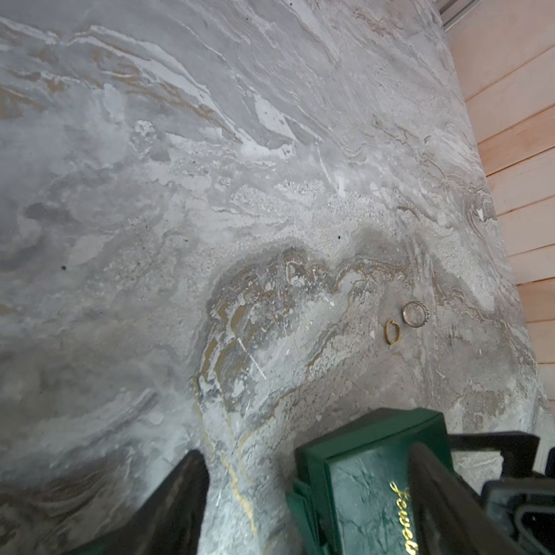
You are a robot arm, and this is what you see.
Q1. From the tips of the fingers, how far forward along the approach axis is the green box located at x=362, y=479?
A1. About 33 millimetres

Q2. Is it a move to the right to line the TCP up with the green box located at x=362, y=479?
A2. Yes

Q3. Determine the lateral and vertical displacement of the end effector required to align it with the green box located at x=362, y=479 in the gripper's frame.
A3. Right: 27 millimetres and down: 61 millimetres

